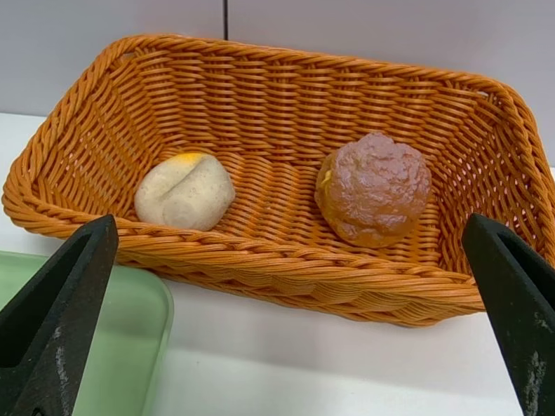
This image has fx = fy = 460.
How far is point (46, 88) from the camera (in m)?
0.399
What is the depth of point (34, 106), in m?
0.418
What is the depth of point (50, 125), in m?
0.274
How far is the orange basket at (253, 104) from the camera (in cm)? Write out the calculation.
True size ≈ 17.9 cm
Edge pixels: (279, 304), (314, 53)
Size in pixels = √((314 - 279)² + (304 - 53)²) = 253 px
Distance = focal length · true size / size in pixels = 460 · 17.9 / 253 = 32.5 cm
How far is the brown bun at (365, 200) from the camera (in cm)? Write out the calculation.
True size ≈ 7.1 cm
Edge pixels: (345, 241), (394, 142)
Size in pixels = √((394 - 345)² + (241 - 142)²) = 110 px
Distance = focal length · true size / size in pixels = 460 · 7.1 / 110 = 29.7 cm
